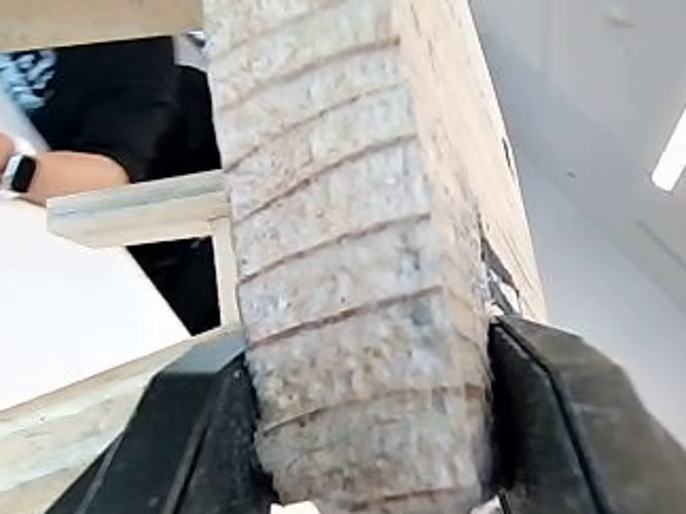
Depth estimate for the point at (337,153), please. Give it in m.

approximately 0.082 m

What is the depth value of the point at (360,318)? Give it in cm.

approximately 7.6 cm

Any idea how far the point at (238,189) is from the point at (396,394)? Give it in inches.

approximately 1.4 in

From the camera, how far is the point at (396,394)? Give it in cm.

approximately 7.3 cm

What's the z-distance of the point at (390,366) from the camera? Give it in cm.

approximately 7.4 cm

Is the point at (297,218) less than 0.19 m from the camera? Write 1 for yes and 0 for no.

1

